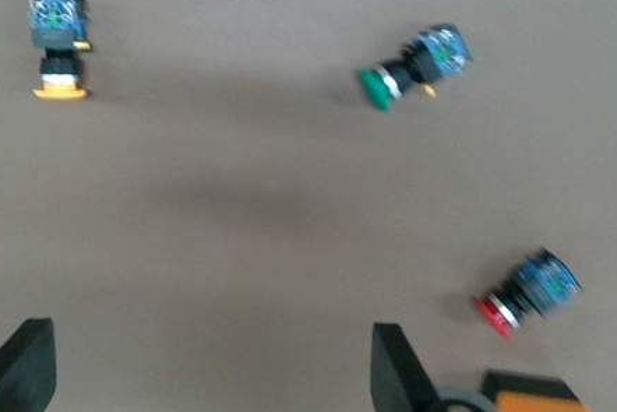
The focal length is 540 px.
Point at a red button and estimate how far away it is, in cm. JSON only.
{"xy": [528, 292], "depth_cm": 44.9}
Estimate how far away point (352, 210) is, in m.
0.460
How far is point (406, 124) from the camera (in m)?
0.443
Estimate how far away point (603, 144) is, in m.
0.443
